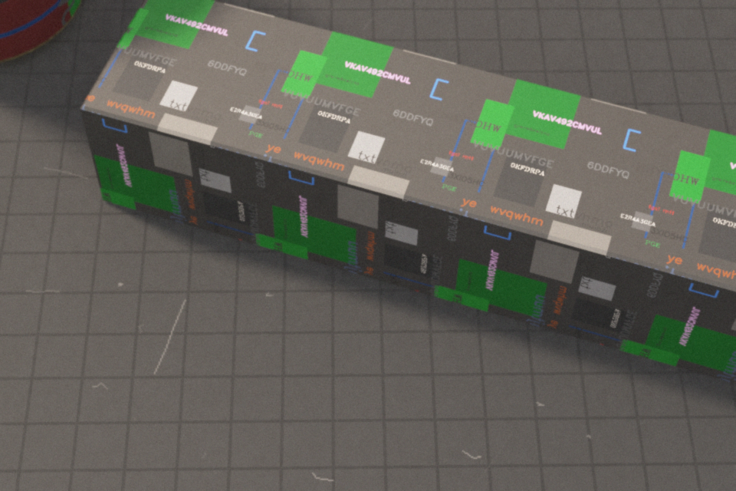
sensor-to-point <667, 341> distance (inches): 14
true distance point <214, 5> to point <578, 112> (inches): 4
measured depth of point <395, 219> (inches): 14
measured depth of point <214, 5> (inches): 15
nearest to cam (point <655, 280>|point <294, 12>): point <655, 280>
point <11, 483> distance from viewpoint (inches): 13
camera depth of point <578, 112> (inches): 14
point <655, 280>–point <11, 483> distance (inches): 7
